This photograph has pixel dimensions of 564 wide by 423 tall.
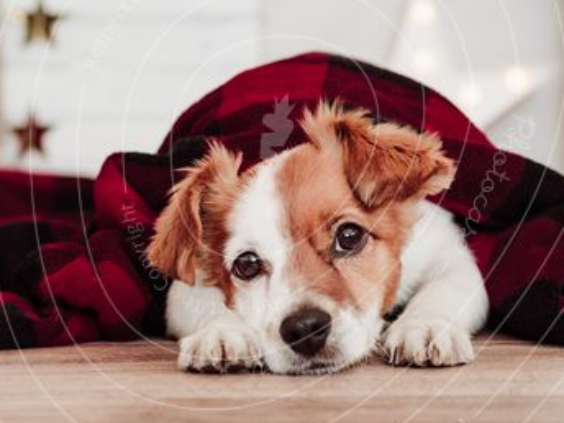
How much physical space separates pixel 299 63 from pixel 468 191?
31cm

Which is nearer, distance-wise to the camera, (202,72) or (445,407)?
(445,407)

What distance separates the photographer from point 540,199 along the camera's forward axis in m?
1.74

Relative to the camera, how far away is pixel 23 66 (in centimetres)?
335

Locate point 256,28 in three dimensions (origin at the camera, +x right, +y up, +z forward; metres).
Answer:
(-0.07, 0.50, 3.34)

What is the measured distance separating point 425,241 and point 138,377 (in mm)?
438

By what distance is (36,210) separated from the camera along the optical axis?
7.99 ft

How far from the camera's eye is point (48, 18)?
3.32 meters

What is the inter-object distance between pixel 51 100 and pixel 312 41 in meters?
0.75

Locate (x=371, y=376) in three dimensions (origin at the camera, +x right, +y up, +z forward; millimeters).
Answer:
(106, -196, 1459)

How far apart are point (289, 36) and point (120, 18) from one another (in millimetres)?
473

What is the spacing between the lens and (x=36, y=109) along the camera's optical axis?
3344 millimetres

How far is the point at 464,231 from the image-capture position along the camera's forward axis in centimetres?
174

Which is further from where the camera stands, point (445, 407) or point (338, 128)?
point (338, 128)

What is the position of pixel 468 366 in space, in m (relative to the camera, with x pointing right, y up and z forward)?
(0.23, -0.19, 1.49)

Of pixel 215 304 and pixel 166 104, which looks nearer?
pixel 215 304

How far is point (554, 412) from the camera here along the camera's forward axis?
51.2 inches

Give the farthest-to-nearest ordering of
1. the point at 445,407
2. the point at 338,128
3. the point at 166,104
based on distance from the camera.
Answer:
the point at 166,104 → the point at 338,128 → the point at 445,407

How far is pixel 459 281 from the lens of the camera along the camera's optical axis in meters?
1.64

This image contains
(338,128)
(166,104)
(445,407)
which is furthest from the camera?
(166,104)

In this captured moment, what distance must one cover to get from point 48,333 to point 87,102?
1.76 metres

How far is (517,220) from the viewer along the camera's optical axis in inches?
68.5

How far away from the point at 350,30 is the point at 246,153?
1.96m
